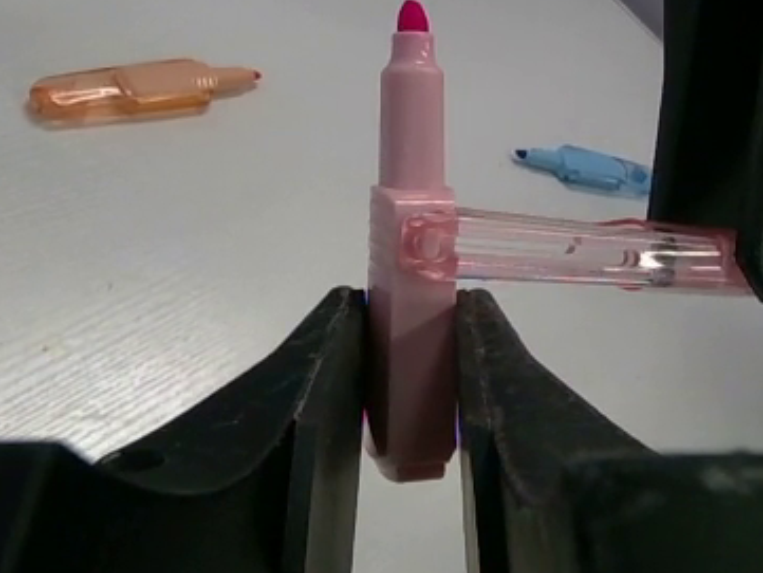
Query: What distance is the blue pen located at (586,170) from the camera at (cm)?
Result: Approx. 51.9 cm
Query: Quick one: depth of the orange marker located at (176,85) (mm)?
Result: Approx. 398 mm
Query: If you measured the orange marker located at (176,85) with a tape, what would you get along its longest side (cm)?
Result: Approx. 11.3 cm
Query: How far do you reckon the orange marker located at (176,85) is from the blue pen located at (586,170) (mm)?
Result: Approx. 252 mm
